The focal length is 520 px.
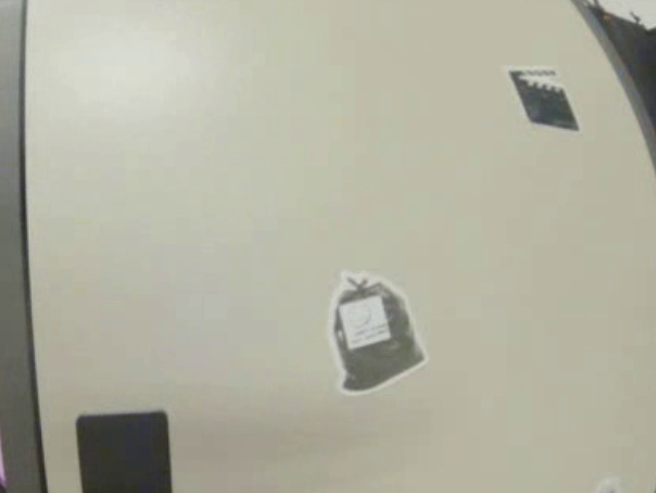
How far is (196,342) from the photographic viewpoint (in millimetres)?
178

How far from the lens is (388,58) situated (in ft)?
0.740

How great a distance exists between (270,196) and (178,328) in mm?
66

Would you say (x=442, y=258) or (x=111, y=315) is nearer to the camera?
(x=111, y=315)

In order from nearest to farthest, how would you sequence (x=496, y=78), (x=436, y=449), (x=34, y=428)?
(x=34, y=428) < (x=436, y=449) < (x=496, y=78)

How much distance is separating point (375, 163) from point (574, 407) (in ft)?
0.497

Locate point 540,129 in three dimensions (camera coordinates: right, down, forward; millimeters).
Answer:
(111, -70, 240)

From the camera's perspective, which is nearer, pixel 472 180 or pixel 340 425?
pixel 340 425

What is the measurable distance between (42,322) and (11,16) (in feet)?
0.543

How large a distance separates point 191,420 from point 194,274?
61 millimetres

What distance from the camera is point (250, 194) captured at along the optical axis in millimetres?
195

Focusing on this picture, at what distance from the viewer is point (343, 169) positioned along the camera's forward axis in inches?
8.13

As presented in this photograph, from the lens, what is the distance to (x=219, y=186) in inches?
7.58

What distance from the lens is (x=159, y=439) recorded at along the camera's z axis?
0.166 m

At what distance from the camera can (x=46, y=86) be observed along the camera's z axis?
0.185 meters

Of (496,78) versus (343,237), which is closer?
(343,237)

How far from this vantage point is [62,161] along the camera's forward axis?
0.591 ft

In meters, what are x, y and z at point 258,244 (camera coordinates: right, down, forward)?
(-0.025, -0.001, 0.191)

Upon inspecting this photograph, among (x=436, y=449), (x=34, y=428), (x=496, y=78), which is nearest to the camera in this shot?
(x=34, y=428)

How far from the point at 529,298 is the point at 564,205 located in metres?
0.057

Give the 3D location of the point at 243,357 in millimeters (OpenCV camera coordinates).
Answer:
(-30, 45, 181)

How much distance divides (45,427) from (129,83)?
0.160 m

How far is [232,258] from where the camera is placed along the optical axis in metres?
0.188
